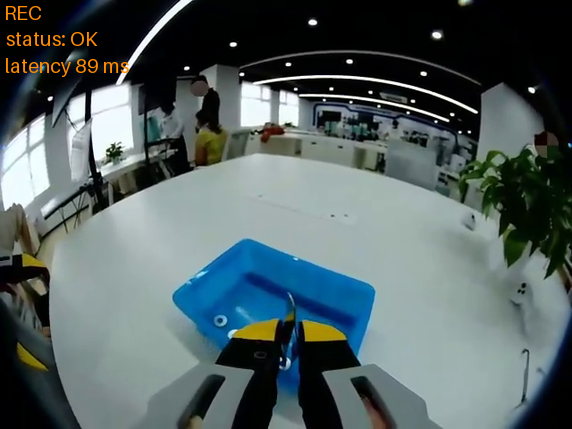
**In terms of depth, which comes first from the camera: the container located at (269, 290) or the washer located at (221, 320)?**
Looks like the washer.

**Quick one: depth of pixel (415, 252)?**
That's 30.4 cm.

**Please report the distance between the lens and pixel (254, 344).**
Roughly 7.0 cm from the viewpoint.

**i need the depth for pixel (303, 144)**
Close to 252.7 cm.

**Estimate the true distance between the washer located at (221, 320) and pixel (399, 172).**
149.6 cm

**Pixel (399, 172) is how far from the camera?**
Somewhere near 123.1 cm.

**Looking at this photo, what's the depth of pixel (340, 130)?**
461.5 cm from the camera.

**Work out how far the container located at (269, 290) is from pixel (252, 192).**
About 34.9 cm.

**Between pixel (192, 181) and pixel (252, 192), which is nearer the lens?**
It looks like pixel (252, 192) is nearer.

